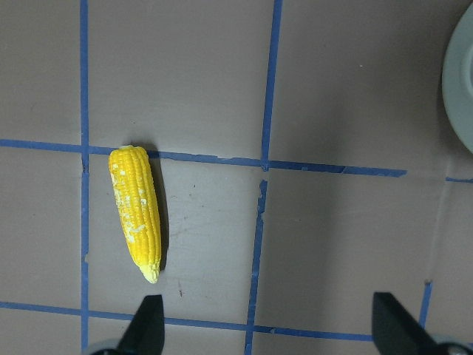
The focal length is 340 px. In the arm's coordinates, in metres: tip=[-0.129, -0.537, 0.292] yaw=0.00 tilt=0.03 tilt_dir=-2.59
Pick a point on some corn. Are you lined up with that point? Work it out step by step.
Corn: pixel (128, 163)
Where the gripper would land: (254, 194)
Offset right in the image ≈ -0.148 m
Offset up in the image ≈ 0.048 m
Image right, in the arm's axes = (cos(yaw), sin(yaw)) = (cos(0.00), sin(0.00)) = (1.000, 0.000)
Image up, in the arm's axes = (-sin(yaw), cos(yaw)) = (0.000, 1.000)
Move = offset right · image right + offset up · image up = -0.148 · (1.000, 0.000) + 0.048 · (0.000, 1.000) = (-0.148, 0.048) m
Target = tip + move = (-0.129, -0.537) + (-0.148, 0.048) = (-0.277, -0.489) m
Length of the move = √((-0.148)² + 0.048²) = 0.156 m
Lined up (within 0.02 m)? 0.156 ≥ 0.02, so no
